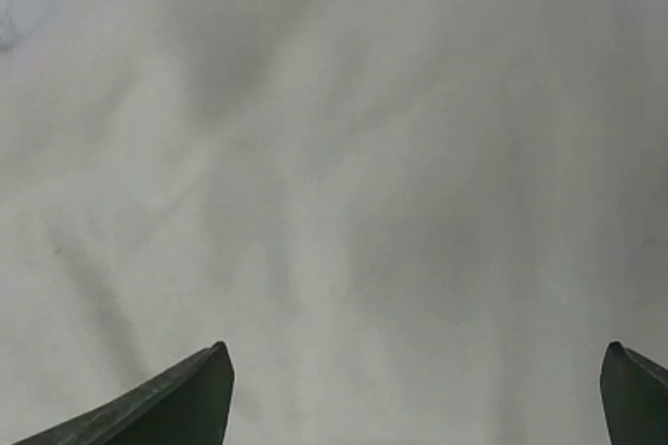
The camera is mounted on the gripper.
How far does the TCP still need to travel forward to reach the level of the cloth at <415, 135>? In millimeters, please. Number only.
63
